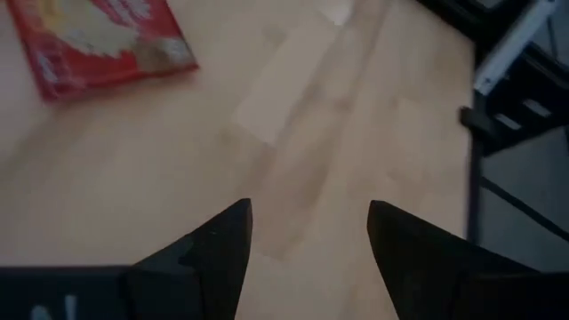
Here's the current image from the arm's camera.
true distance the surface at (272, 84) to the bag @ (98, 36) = 136 mm
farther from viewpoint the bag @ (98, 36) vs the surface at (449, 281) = the bag @ (98, 36)
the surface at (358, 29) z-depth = 346 mm
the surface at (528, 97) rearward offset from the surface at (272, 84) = 216 mm
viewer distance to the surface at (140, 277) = 38 mm
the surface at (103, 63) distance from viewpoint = 195 mm
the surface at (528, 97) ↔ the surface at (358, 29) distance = 347 mm
